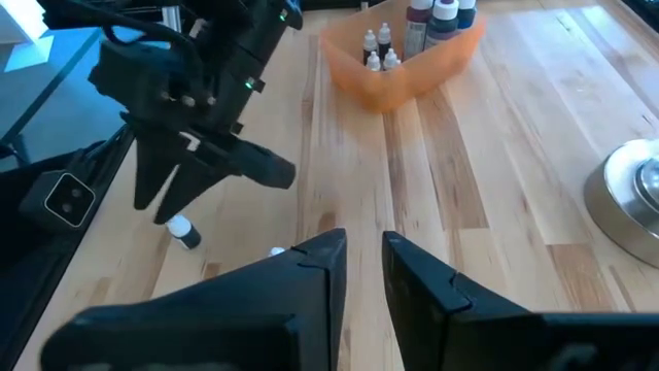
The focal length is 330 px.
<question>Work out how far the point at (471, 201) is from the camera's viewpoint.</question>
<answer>328 millimetres</answer>
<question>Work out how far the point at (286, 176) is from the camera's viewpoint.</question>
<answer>268 millimetres</answer>
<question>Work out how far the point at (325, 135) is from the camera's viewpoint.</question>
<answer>398 millimetres</answer>
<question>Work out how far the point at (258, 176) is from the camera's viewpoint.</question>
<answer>250 millimetres</answer>
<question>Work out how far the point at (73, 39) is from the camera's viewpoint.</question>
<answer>2309 millimetres</answer>
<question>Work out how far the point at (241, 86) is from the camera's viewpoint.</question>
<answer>246 millimetres</answer>
